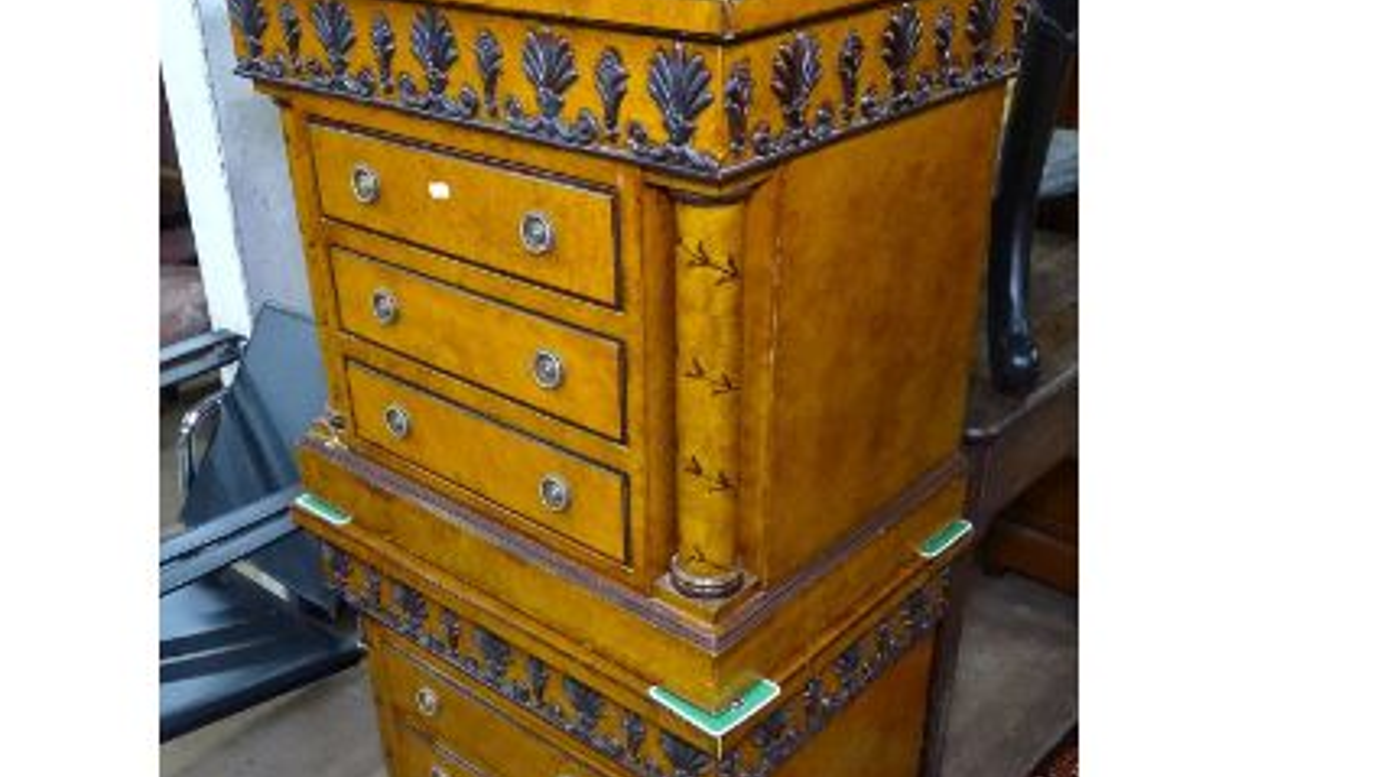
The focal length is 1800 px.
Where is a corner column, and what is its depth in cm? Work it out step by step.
Pixel: (706, 395)
Edges: (706, 199), (706, 596)
Apparent size = 596 − 199 = 397 px
Physical size ≈ 37.0 cm
Distance = focal length × physical size ÷ apparent size = 1800 × 37.0 ÷ 397 = 167.8 cm
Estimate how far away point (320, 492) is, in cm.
218.9
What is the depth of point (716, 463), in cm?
171.2
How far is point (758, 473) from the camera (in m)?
1.745
